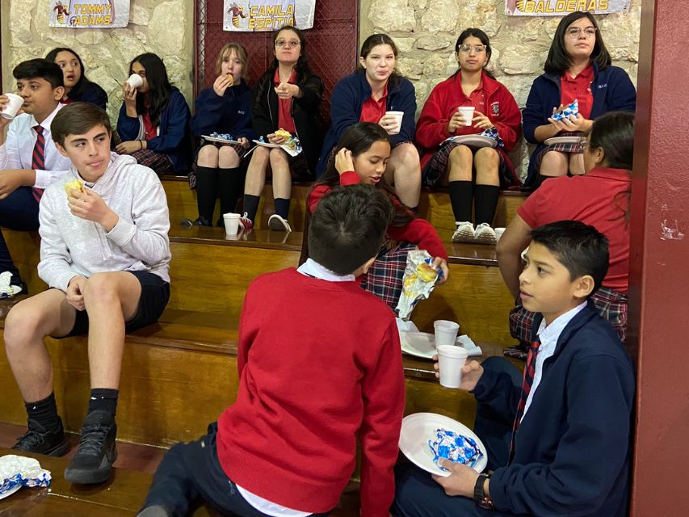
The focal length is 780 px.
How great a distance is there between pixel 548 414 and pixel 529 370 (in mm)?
157

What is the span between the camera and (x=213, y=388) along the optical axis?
7.87 ft

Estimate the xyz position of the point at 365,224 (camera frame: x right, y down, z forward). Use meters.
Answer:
(0.05, -0.08, 1.72)

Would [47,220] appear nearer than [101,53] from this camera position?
Yes

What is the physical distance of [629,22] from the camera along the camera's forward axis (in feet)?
13.4

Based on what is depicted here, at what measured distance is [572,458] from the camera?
1.54 m

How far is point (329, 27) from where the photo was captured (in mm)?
4675

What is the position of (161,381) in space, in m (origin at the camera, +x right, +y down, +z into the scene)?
(-0.58, 0.39, 2.47)

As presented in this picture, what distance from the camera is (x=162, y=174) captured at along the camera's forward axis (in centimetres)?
440

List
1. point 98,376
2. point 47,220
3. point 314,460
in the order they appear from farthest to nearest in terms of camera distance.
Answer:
point 47,220 → point 98,376 → point 314,460

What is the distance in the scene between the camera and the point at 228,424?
1729 mm

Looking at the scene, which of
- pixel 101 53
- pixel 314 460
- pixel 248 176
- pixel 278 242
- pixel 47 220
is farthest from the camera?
pixel 101 53

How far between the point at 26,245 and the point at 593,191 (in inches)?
100.0

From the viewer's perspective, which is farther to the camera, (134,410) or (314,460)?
(134,410)

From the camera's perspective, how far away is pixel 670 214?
157 cm

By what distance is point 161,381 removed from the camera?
247 cm

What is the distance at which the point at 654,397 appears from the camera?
1.59 metres

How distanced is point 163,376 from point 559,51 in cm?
264

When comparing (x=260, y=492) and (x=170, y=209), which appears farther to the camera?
(x=170, y=209)

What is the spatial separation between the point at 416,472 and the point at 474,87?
2.71m

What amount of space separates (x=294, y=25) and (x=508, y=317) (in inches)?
104

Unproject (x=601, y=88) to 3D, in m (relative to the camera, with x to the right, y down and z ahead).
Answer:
(1.26, -0.84, 3.86)

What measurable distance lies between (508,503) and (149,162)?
323cm
